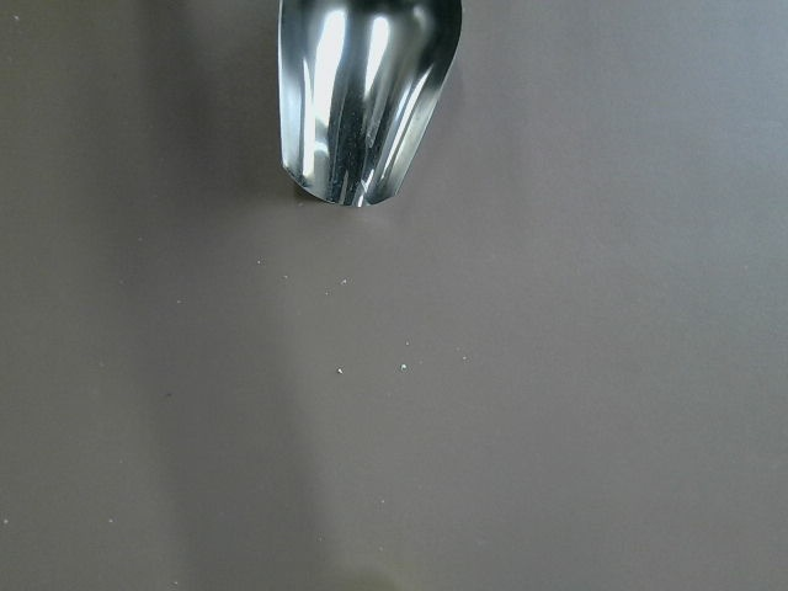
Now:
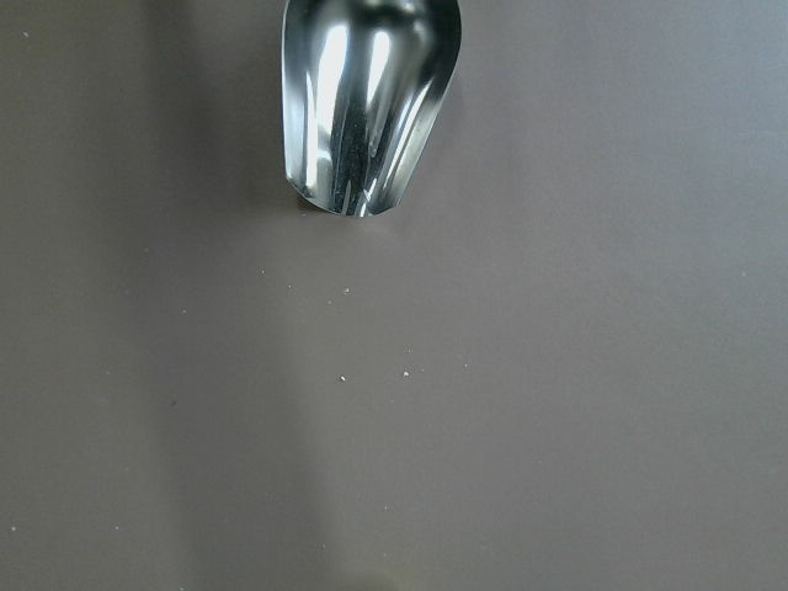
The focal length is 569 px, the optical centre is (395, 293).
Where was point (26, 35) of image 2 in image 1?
[17, 19]
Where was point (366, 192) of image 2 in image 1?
[363, 182]
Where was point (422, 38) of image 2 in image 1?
[422, 24]
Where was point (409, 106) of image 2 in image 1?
[408, 94]
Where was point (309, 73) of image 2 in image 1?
[306, 59]
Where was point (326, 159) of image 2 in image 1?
[323, 150]
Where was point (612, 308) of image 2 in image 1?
[612, 301]
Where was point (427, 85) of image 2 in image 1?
[427, 73]
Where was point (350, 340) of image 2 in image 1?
[347, 332]
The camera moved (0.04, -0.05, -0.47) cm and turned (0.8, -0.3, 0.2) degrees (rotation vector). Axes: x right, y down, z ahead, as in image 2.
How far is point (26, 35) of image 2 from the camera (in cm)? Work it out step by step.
Match in image 1: (17, 19)
Lens distortion: small
With the camera's turn undone = (17, 19) rotated by (-0.8, 0.3, -0.2) degrees = (23, 31)
Parallax in y = 31 - 35 = -4 px, too small to triangulate
Depth by eye: about 34.0 cm
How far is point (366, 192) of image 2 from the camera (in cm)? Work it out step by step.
Match in image 1: (363, 182)
Lens distortion: small
With the camera's turn undone = (363, 182) rotated by (-0.8, 0.3, -0.2) degrees = (366, 190)
Parallax in y = 190 - 192 = -2 px, too small to triangulate
Depth by eye: about 33.4 cm
